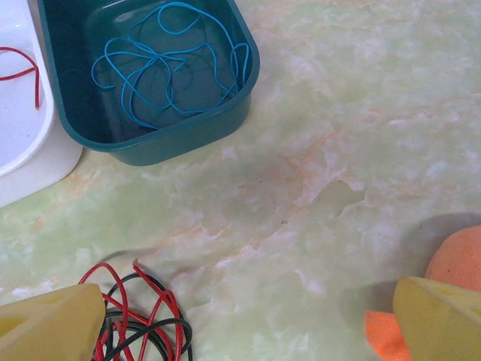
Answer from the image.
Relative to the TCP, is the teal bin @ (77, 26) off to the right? No.
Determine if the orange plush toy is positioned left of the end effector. No.
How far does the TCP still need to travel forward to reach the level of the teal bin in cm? Approximately 29.1cm.
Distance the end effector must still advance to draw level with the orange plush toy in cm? Approximately 8.1cm.
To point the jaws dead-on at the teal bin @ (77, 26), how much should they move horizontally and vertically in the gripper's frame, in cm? 18.3cm left, then 9.3cm up.
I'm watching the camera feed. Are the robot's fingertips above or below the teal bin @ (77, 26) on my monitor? Below.
